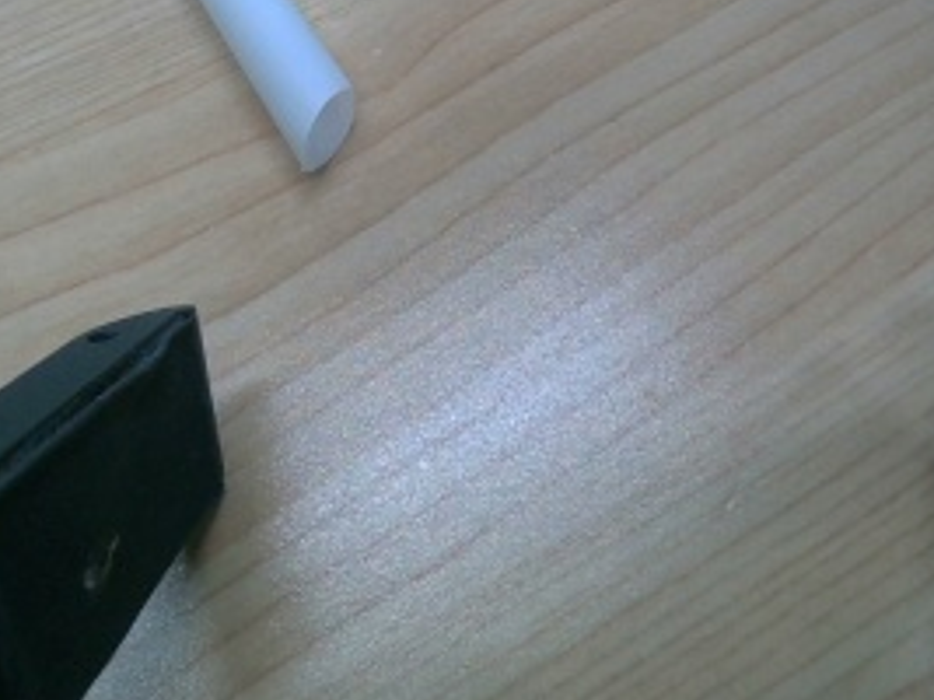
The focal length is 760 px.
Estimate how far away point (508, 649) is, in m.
0.090
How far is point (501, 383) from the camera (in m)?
0.102
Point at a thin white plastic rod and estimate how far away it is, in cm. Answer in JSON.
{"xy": [257, 36], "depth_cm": 11.3}
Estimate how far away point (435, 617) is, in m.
0.091
